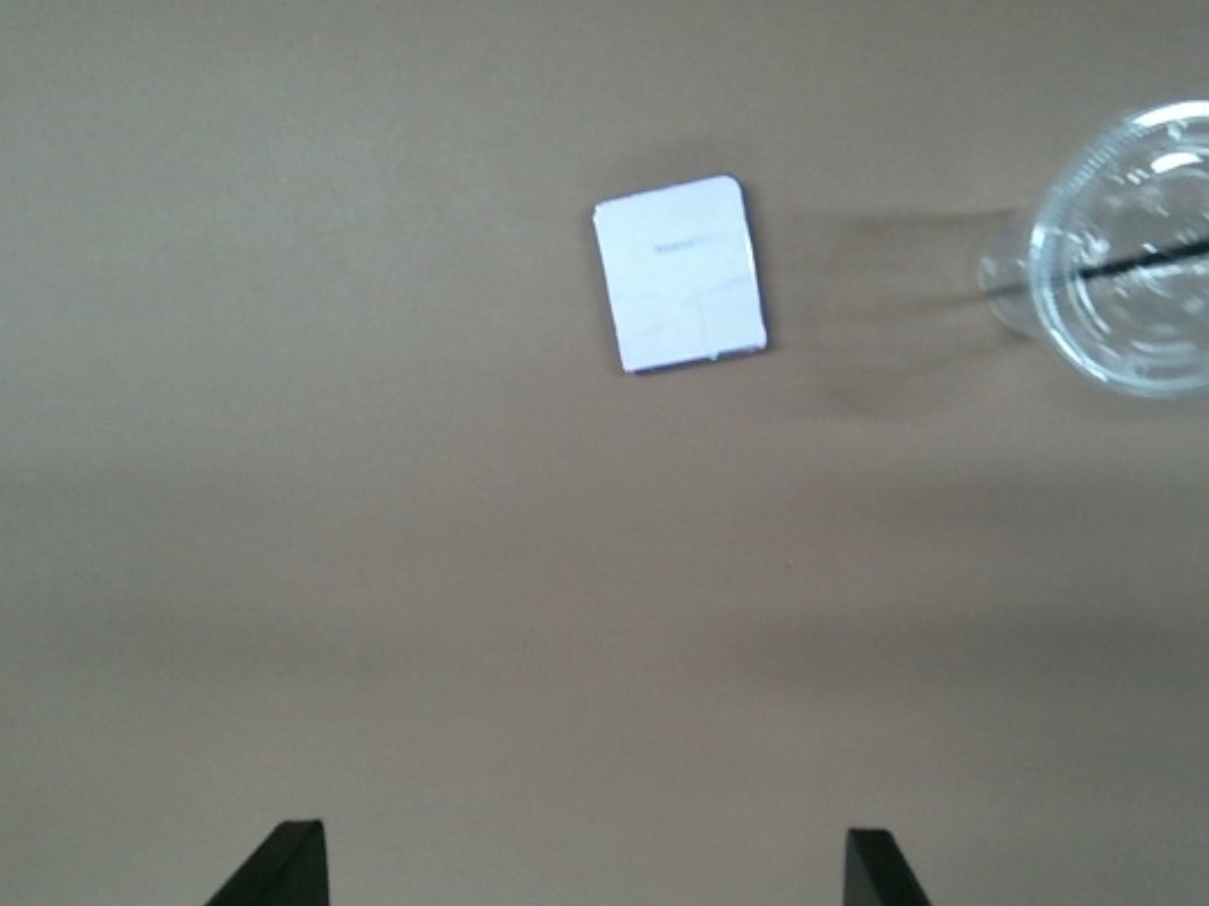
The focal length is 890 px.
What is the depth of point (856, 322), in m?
0.455
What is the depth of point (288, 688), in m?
0.531
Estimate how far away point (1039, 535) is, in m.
0.470
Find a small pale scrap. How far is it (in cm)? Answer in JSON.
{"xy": [676, 245], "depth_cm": 44.4}
